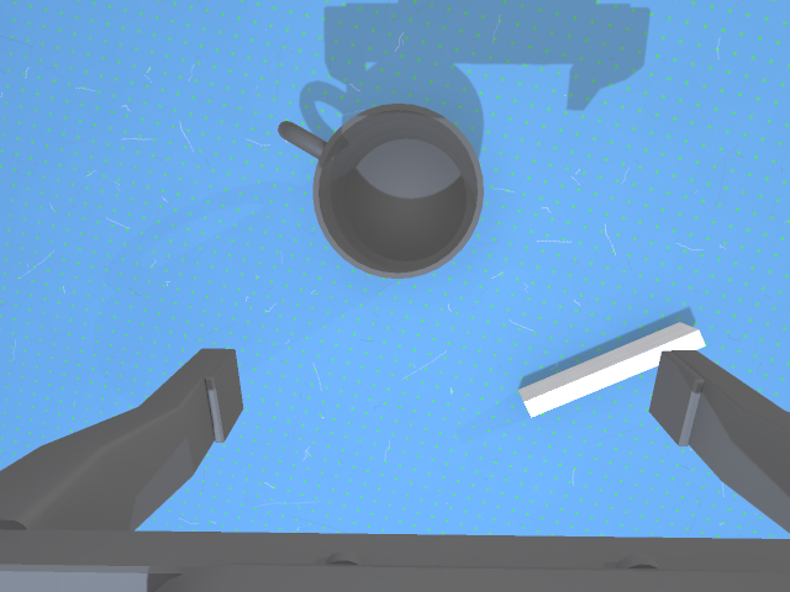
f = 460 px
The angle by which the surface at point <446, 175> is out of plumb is 90°.
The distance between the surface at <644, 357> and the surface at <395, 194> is 189 mm.
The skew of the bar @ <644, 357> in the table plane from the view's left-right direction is 26°.
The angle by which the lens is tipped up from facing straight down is 10°.
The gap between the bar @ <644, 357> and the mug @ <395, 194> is 108 mm.
